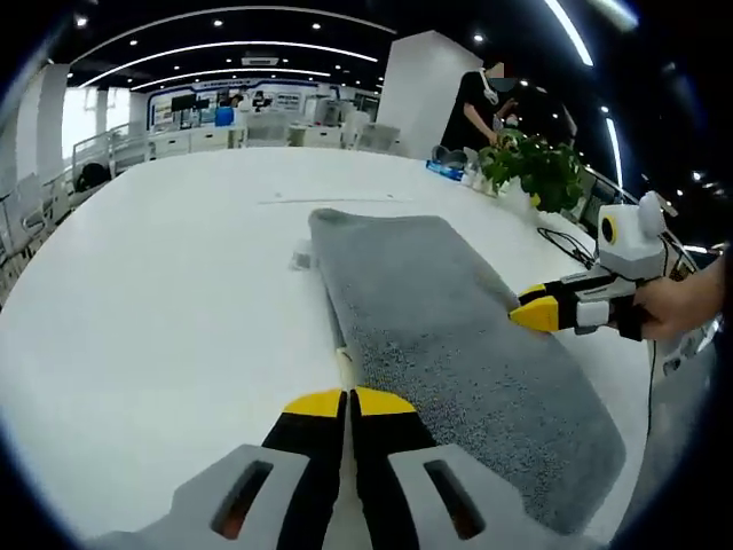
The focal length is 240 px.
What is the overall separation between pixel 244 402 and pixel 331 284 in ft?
0.328

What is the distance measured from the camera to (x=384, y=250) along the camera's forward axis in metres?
0.208

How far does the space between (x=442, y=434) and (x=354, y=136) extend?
2.873 m

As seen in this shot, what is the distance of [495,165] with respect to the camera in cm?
61.2

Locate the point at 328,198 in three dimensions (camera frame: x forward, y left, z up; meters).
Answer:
(0.364, 0.048, 0.125)

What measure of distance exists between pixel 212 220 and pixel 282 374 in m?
0.225

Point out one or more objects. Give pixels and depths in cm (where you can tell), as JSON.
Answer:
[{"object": "potted plant", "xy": [533, 173], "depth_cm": 52.3}, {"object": "standing person", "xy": [475, 109], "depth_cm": 116.1}, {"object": "small white tag", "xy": [300, 258], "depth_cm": 22.3}, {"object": "grey towel", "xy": [447, 309], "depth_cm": 16.5}, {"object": "white table", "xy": [149, 298]}]

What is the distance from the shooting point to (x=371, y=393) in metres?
0.098

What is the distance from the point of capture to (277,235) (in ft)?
0.820

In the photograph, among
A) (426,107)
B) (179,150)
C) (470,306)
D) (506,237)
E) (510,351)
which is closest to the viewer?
(510,351)

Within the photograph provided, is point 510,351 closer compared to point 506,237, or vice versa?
point 510,351

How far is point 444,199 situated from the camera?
0.510 meters

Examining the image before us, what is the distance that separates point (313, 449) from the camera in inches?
2.44

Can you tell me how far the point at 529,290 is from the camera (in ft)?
0.690

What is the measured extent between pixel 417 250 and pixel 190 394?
0.211m

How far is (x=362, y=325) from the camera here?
14.3 centimetres

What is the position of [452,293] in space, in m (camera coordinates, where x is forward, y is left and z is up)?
(0.180, -0.073, -0.012)

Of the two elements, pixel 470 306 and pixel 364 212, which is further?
pixel 364 212
